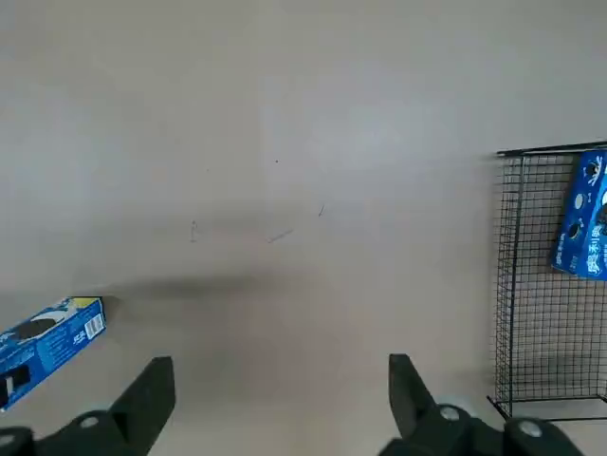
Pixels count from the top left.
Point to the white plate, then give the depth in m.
not visible
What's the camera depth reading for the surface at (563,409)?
0.596 m
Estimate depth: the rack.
0.562 m
